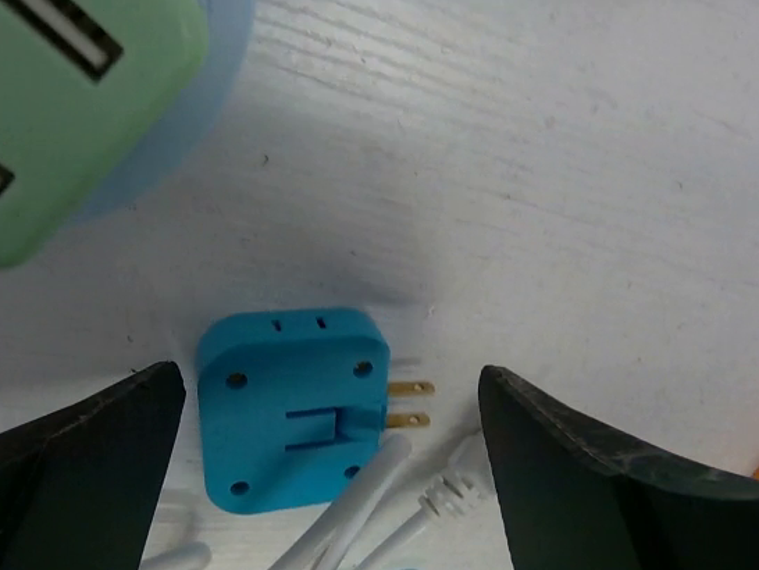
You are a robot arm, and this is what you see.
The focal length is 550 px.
**If the box drawn around the green adapter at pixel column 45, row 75 is expanded until it covers the blue plug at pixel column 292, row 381 too, which vertical edge of the box stays where it was, the right or left one?**
left

**Assuming identical actual sizes, which would cover more pixels: the blue plug or the green adapter?**
the green adapter

**From the camera's spot, on which side of the green adapter should I tell someone to look for the blue plug, left or right?**
right

**With y measured upward from the image's bottom edge, which of the green adapter or the blue plug comes first when sorting by y ascending?**
the blue plug

